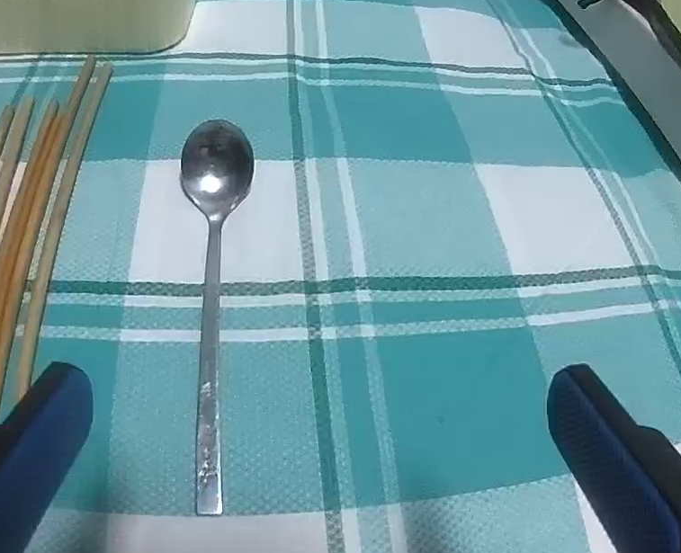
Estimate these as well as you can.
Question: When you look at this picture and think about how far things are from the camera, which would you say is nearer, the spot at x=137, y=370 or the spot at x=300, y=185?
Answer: the spot at x=137, y=370

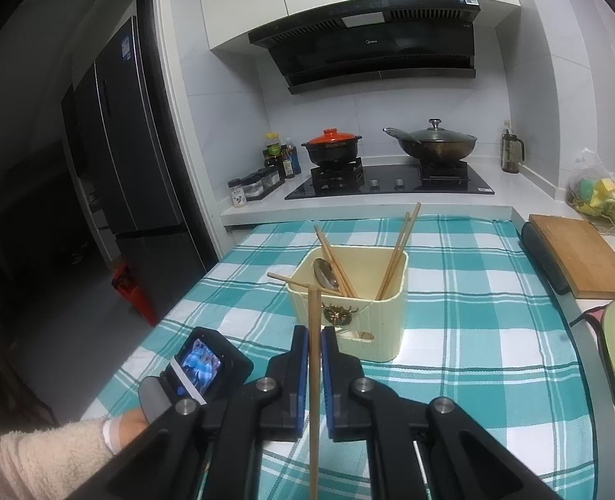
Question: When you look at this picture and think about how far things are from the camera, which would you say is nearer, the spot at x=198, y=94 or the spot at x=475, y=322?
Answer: the spot at x=475, y=322

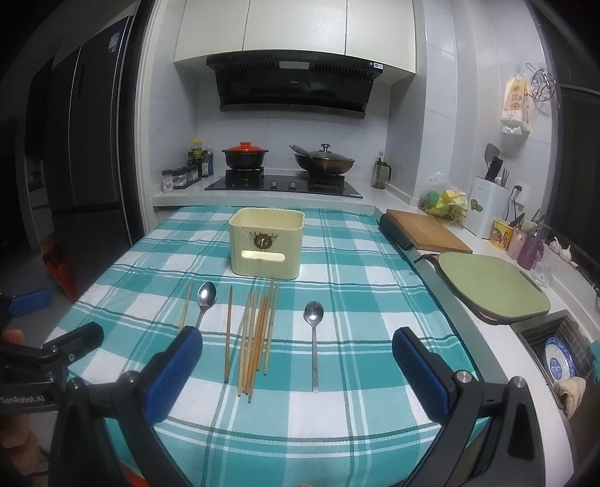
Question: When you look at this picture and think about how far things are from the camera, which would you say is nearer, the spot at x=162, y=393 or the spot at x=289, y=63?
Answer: the spot at x=162, y=393

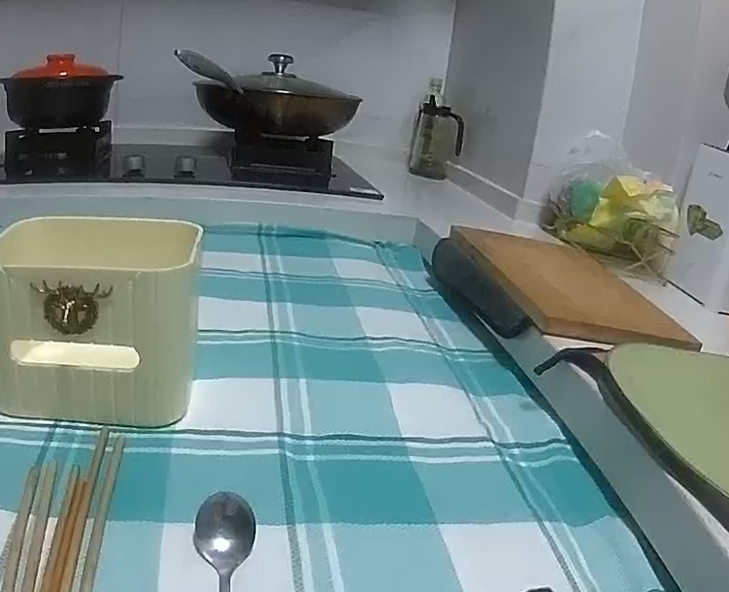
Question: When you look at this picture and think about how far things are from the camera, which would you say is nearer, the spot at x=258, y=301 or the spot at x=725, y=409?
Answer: the spot at x=725, y=409

